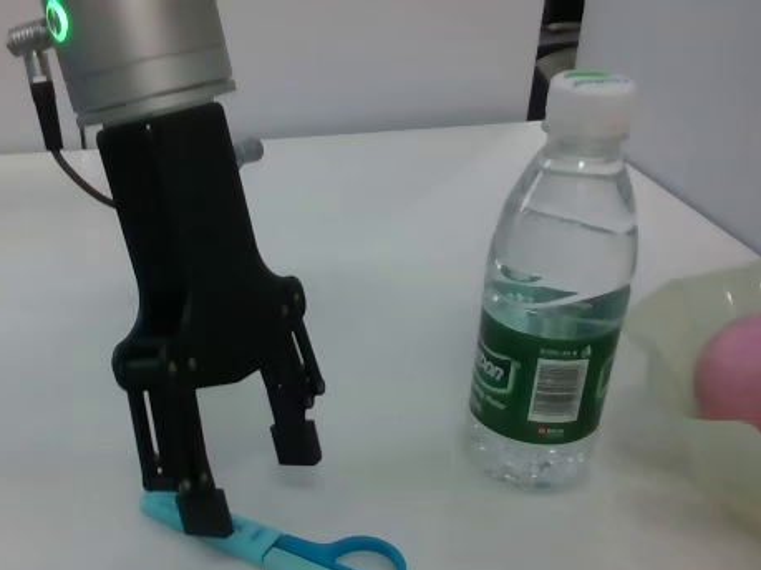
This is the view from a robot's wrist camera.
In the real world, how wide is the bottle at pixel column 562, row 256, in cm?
5.7 cm
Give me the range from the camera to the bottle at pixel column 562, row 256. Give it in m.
0.391 m
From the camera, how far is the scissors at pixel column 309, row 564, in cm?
40.3 cm
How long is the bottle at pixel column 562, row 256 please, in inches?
7.0 in
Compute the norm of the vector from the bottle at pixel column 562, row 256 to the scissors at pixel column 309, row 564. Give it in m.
0.157 m
